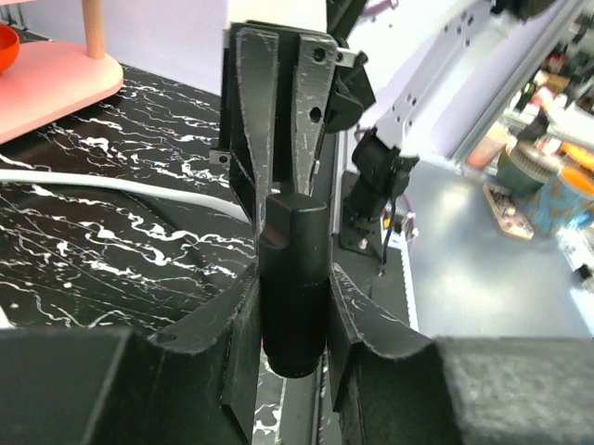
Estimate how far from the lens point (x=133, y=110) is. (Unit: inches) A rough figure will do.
Point (x=133, y=110) sits about 25 in away.
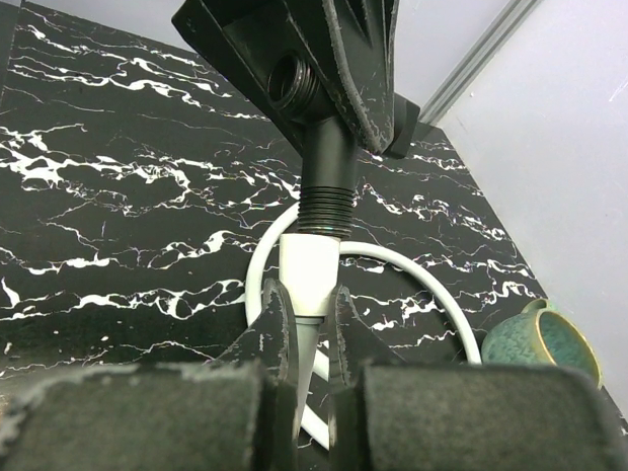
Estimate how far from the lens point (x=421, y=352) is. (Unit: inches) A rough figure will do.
Point (x=421, y=352) sits about 16 in away.
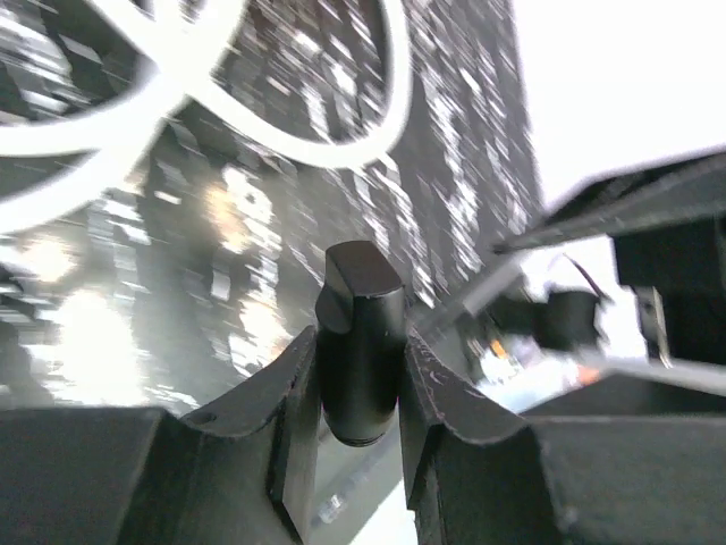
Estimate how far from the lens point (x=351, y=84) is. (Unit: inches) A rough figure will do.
Point (x=351, y=84) sits about 17 in away.
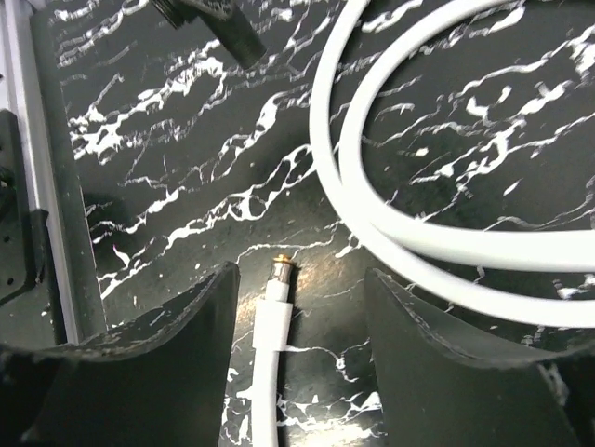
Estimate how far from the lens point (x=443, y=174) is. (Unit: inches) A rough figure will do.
Point (x=443, y=174) sits about 9 in away.
